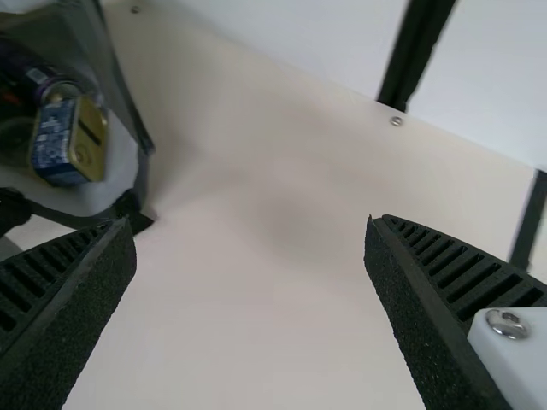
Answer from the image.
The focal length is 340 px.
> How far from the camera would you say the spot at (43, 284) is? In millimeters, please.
78 millimeters, roughly.
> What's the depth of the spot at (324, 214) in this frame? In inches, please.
It's 13.8 inches away.
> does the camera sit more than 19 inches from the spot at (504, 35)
No.
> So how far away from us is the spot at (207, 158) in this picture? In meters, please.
It's 0.387 meters away.
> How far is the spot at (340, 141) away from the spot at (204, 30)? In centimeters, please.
I'd say 27.8 centimeters.
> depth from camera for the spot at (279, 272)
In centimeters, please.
I'd estimate 32.3 centimeters.
